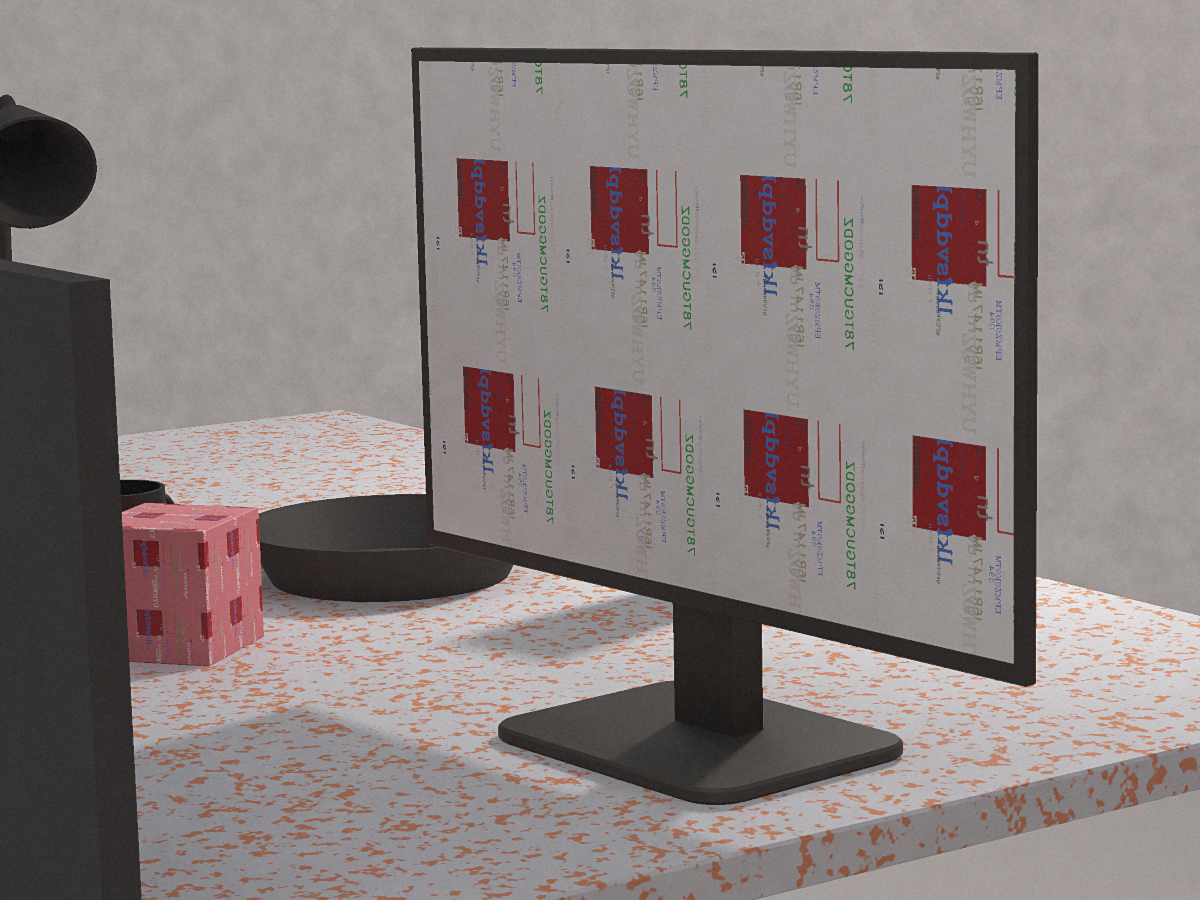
depth to the monitor at pixel [737, 371]	1.66 metres
the pan at pixel [366, 568] depth value	2.14 metres
depth at the box at pixel [191, 582]	1.96 metres
camera range to the surface at [290, 578]	2.18 metres
more remote of the surface at [299, 792] and the surface at [5, 244]	The surface at [5, 244]
measured depth of the surface at [754, 730]	1.73 metres
depth of the surface at [1172, 899]	4.16 metres
